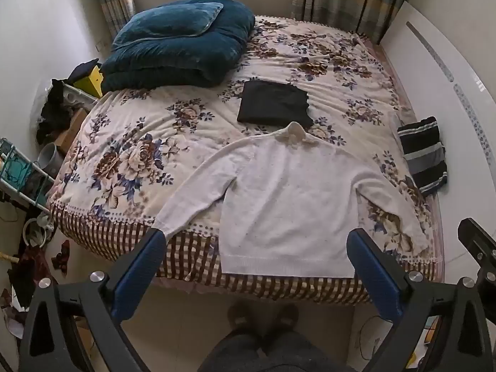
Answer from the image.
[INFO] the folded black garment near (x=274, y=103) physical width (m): 0.300
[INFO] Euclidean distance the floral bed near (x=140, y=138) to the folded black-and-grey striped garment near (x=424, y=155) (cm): 127.3
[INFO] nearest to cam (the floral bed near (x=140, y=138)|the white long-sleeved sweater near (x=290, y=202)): white long-sleeved sweater
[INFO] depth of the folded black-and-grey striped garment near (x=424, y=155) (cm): 80.0
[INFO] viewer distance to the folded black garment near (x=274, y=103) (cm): 95.8
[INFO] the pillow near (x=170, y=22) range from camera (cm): 95.1
